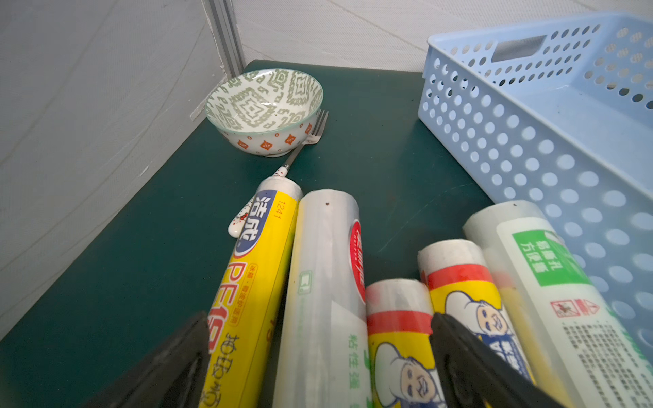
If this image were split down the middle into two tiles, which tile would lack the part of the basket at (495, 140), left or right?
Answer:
left
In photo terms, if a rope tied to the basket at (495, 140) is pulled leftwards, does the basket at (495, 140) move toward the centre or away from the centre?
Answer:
toward the centre
